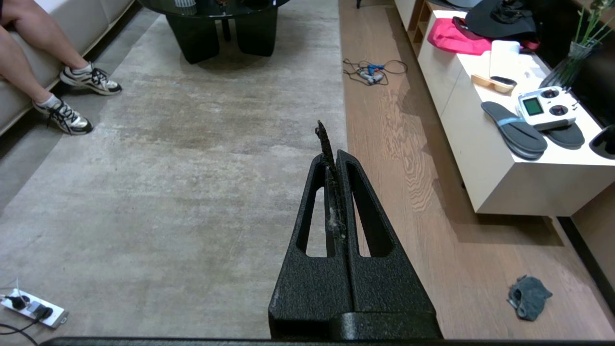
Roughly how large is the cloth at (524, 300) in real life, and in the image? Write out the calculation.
Real span ≈ 14.6 cm
Edge pixels: (516, 313), (540, 280)
Span in the image = √((540 − 516)² + (313 − 280)²) = 41 px
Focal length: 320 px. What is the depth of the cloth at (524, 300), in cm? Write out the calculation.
Depth = focal length × real span ÷ span in the image = 320 × 14.6 ÷ 41 = 114.0 cm
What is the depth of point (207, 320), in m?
1.006
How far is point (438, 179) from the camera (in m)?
1.434
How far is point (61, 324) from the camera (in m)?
0.980
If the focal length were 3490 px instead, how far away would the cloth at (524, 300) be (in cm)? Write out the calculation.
Depth = focal length × real span ÷ span in the image = 3490 × 14.6 ÷ 41 = 1242.8 cm
